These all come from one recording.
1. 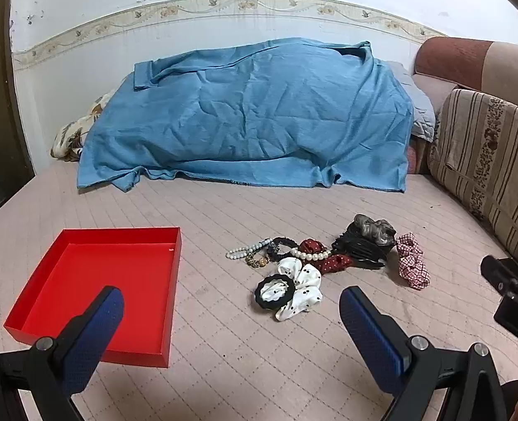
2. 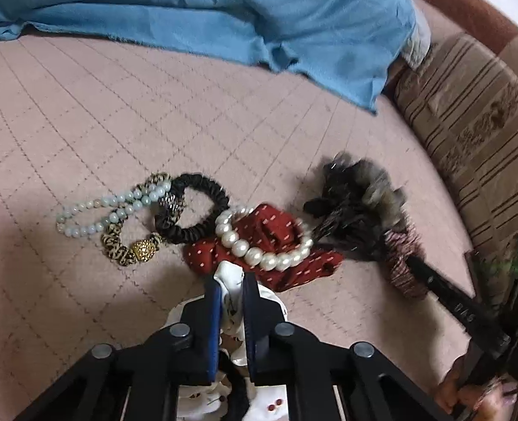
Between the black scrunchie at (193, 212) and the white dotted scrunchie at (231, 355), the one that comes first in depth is the white dotted scrunchie.
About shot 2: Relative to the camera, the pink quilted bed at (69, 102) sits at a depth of 16 cm.
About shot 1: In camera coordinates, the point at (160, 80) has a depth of 77 cm.
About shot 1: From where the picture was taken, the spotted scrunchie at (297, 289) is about 32 cm away.
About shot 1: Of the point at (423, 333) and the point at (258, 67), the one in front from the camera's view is the point at (423, 333).
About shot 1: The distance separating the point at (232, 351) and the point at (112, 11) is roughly 117 cm.
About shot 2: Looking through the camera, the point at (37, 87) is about 15 cm away.
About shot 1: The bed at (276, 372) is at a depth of 24 cm.
